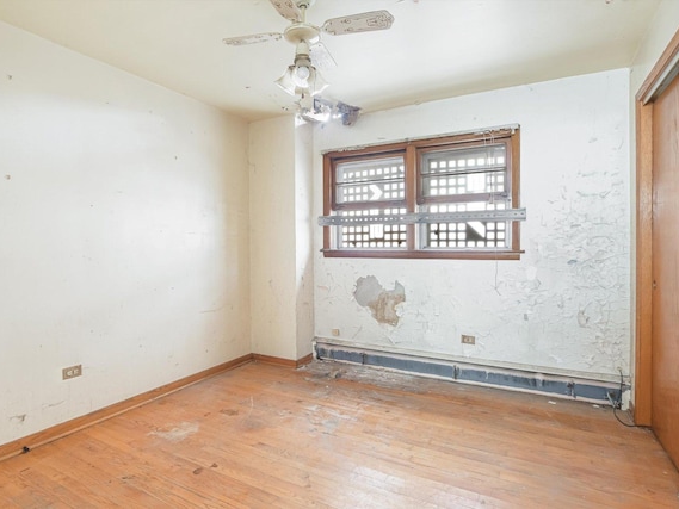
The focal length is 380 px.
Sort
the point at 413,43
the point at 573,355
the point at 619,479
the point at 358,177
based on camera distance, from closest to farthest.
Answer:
the point at 619,479 < the point at 413,43 < the point at 573,355 < the point at 358,177

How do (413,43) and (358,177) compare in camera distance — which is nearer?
(413,43)

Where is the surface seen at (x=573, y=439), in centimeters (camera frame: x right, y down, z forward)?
(153, 121, 249)

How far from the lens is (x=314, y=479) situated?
2.08 metres

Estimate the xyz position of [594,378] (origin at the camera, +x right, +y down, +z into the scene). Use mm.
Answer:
(2034, 989, 3037)

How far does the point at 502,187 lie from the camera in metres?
3.40

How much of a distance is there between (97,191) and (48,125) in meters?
0.50

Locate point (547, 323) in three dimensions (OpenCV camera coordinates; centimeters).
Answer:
(175, 58, 321)

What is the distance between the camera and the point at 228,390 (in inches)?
133

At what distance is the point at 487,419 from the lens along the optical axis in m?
2.80

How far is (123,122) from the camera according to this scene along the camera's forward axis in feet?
9.74

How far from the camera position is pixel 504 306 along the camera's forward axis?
132 inches

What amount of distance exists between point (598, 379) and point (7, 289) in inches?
166

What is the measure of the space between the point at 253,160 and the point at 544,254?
120 inches

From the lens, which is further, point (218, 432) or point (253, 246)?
point (253, 246)

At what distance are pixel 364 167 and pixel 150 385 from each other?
9.53ft

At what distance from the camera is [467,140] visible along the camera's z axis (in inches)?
137

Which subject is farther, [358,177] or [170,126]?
[358,177]

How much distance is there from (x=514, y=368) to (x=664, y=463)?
1.20 meters

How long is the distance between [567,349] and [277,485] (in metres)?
2.51

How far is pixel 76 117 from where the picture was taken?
2669 millimetres

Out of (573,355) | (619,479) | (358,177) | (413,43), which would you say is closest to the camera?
(619,479)

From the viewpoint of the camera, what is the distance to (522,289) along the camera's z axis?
3289 mm
